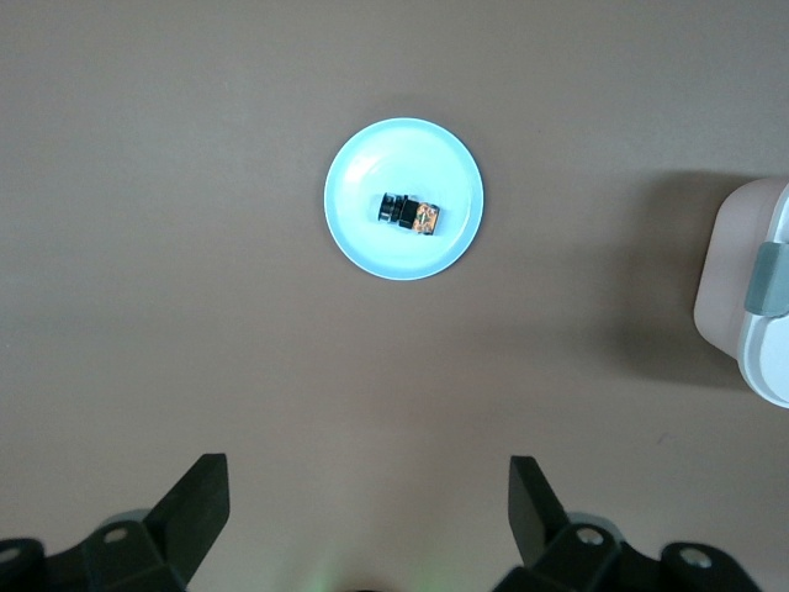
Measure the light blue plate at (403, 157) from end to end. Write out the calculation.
Actual size: about 18.5 cm
Endpoints: (403, 119), (403, 279)
Size in pixels = 279 - 119 = 160 px
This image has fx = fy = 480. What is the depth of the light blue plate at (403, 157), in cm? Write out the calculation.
Distance from the camera = focal length * actual size / size in pixels = 480 * 18.5 / 160 = 55.5 cm
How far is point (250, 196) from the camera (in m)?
0.58
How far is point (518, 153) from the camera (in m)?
0.56
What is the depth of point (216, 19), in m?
0.54
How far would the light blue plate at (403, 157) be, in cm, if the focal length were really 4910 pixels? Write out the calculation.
Distance from the camera = focal length * actual size / size in pixels = 4910 * 18.5 / 160 = 567.7 cm
